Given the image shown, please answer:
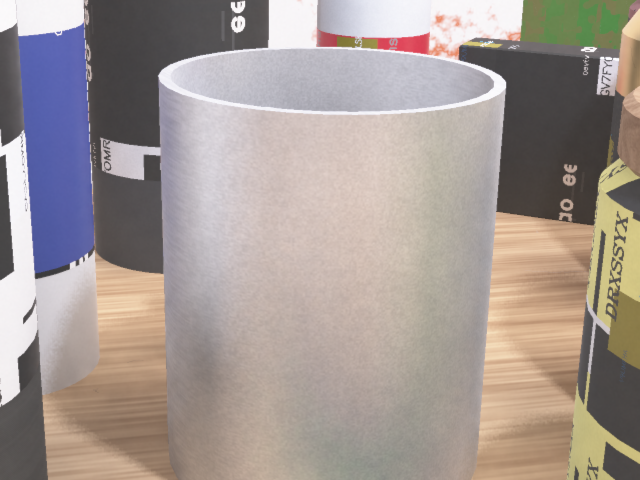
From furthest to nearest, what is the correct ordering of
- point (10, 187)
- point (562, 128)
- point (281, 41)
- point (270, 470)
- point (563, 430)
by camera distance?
point (281, 41), point (562, 128), point (563, 430), point (270, 470), point (10, 187)

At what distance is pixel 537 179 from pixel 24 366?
0.32 meters

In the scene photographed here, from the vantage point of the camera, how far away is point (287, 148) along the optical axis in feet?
0.84

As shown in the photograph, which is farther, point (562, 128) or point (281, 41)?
point (281, 41)

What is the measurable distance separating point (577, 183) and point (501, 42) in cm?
7.8

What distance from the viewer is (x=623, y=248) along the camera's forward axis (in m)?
0.23

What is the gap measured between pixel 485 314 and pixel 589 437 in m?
0.06

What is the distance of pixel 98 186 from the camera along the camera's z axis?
46.9 centimetres

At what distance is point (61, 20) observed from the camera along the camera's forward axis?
0.33 m

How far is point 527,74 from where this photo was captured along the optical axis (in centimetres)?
52.5

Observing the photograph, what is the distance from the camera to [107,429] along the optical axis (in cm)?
33.9

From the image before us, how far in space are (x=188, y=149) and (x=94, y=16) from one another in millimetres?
190

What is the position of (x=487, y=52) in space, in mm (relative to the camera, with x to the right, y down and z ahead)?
(79, -89, 530)

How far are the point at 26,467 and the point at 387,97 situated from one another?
149mm

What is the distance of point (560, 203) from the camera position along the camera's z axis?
1.764ft

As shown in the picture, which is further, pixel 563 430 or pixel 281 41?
pixel 281 41

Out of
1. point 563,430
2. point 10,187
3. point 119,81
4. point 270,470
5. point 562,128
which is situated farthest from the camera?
point 562,128

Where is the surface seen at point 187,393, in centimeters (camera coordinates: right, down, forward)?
(-3.5, 4.1, 29.7)

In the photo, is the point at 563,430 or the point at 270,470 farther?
the point at 563,430

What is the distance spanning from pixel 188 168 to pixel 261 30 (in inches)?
7.56

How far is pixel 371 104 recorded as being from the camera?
34.0cm

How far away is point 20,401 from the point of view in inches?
10.86

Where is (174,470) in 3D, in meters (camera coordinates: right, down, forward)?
(-0.041, 0.065, 0.316)
